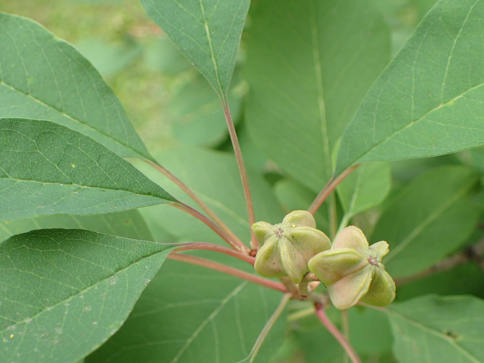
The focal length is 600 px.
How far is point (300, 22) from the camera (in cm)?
14.3
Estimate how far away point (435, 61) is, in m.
0.107
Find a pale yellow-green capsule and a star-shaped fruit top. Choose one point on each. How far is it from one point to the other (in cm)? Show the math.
Pale yellow-green capsule: pixel (354, 270), depth ≈ 9.6 cm
Star-shaped fruit top: pixel (288, 245), depth ≈ 10.0 cm
Difference across the image ≈ 1.1 cm
Depth difference = 10.0 − 9.6 = 0.4 cm
Straight-line distance = √(difference across the image² + depth difference²) = √(1.1² + 0.4²) = 1.2 cm
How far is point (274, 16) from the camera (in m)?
0.142
